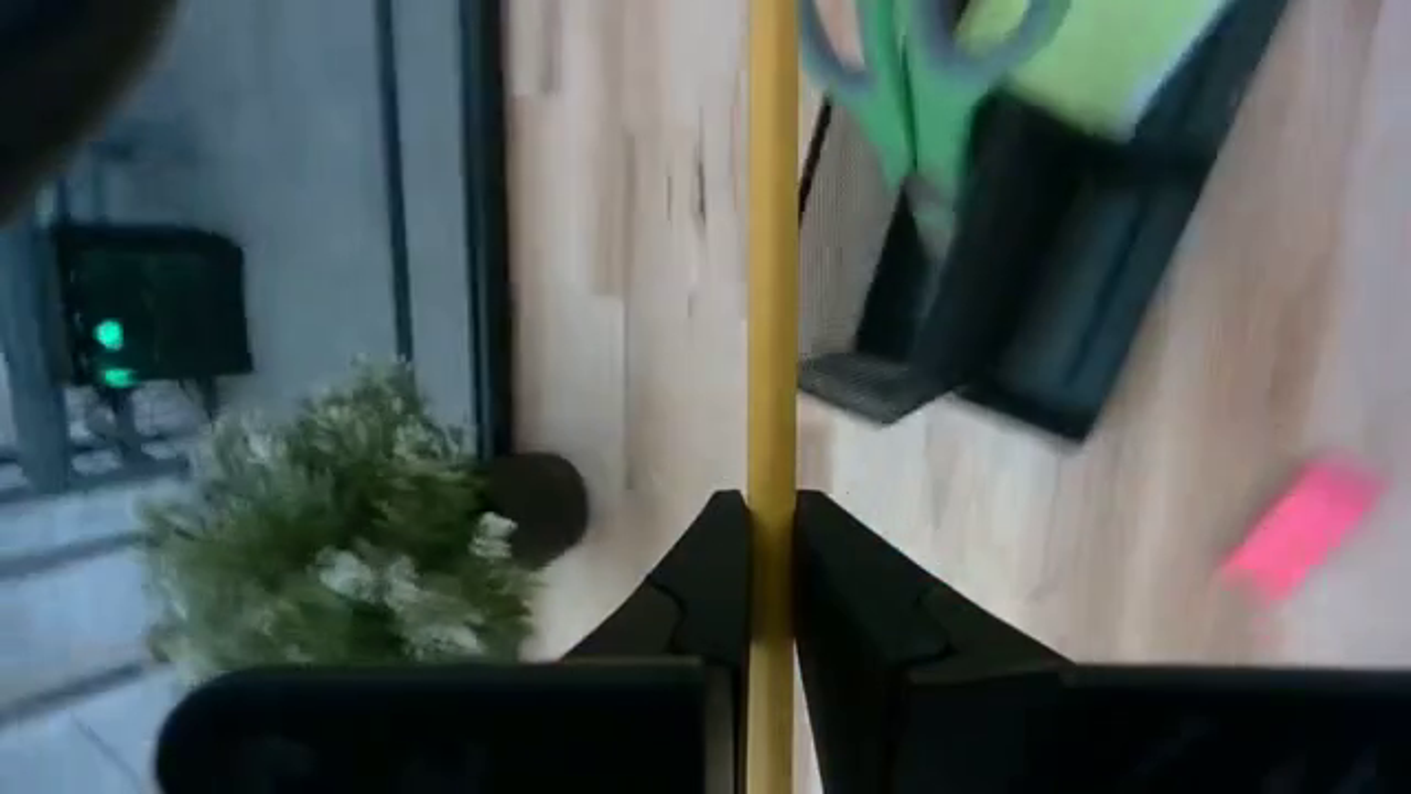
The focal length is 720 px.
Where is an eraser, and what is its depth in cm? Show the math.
Location: (1310, 519)
Edge pixels: (1250, 587), (1358, 467)
Size in pixels = √((1358 − 1250)² + (587 − 467)²) = 161 px
True size ≈ 5.3 cm
Distance from the camera = focal length × true size ÷ size in pixels = 720 × 5.3 ÷ 161 = 23.7 cm
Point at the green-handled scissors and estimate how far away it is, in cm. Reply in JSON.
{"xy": [918, 87], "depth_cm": 19.0}
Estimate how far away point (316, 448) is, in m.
0.308
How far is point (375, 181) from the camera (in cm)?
193.6
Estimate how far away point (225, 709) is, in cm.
3.5
